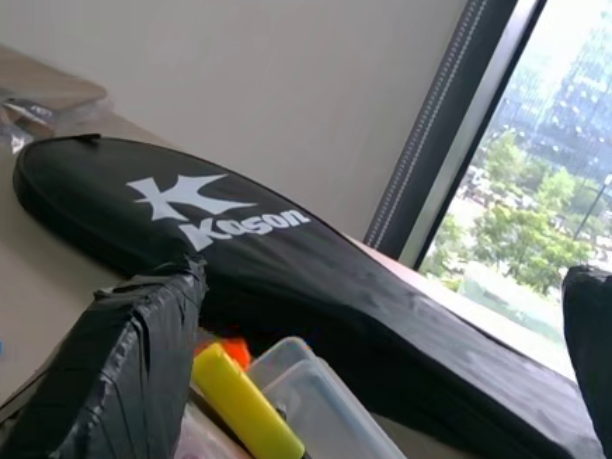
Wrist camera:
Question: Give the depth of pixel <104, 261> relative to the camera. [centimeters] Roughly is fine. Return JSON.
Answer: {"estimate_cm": 35}

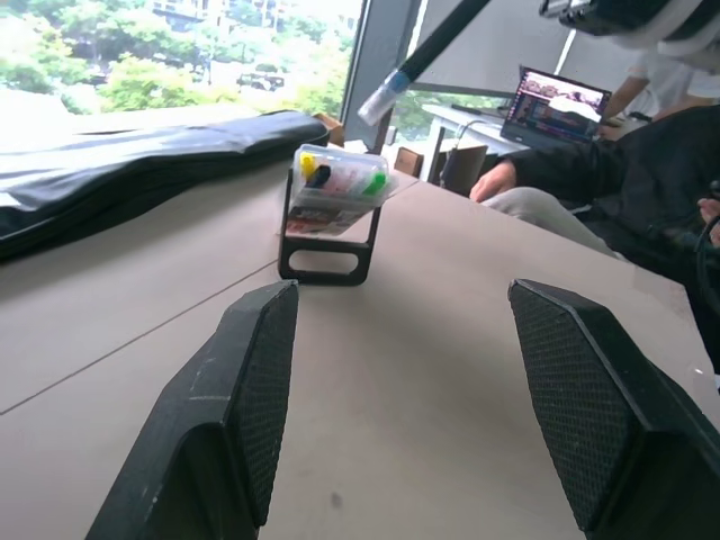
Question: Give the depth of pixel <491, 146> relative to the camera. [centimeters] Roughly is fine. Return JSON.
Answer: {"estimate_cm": 106}

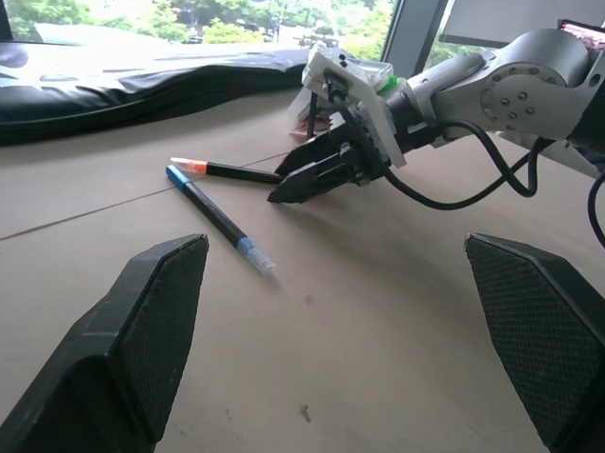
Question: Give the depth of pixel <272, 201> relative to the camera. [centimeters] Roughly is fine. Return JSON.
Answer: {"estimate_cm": 32}

